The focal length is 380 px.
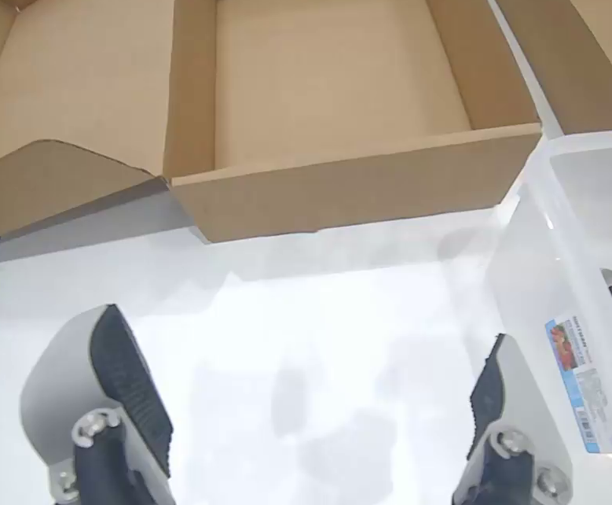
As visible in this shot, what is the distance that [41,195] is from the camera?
0.220 m

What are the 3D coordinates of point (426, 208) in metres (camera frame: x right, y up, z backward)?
(0.082, 0.029, -0.267)

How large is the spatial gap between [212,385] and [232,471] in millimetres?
54

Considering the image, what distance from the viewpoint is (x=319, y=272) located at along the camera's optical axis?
26.1 centimetres

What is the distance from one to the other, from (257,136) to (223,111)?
0.044 metres

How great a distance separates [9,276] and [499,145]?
0.357 metres

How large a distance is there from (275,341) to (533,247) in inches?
6.04

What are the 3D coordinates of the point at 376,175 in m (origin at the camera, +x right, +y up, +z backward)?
(0.042, 0.044, -0.234)

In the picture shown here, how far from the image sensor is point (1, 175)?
199 millimetres

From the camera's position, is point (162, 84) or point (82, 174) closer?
point (82, 174)

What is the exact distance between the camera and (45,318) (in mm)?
262

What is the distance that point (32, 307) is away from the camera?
0.876 feet

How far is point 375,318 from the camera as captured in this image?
0.794 ft

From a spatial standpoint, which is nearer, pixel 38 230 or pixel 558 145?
pixel 558 145

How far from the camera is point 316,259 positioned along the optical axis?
10.47 inches

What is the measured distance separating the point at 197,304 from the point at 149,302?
1.44 inches

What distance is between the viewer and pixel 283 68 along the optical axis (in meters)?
0.355

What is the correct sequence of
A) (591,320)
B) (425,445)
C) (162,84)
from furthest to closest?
(162,84) > (425,445) > (591,320)

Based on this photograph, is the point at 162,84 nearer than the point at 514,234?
No

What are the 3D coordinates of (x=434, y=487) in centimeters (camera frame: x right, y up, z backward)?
(7.3, -13.0, -19.2)

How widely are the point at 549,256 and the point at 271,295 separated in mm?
160

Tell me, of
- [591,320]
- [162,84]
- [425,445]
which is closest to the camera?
[591,320]

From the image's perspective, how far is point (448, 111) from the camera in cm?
31.6
